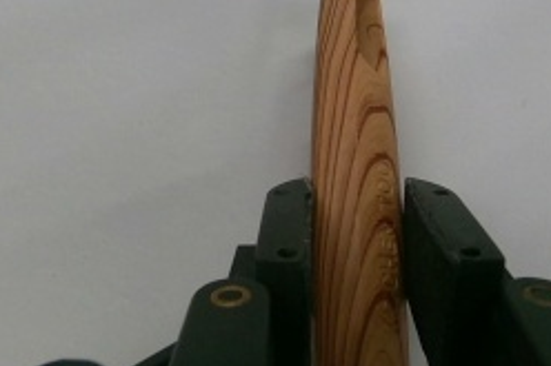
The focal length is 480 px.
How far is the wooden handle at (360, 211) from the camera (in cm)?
9.1
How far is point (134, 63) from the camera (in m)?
0.136
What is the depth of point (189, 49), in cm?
13.8
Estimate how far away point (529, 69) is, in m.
0.138
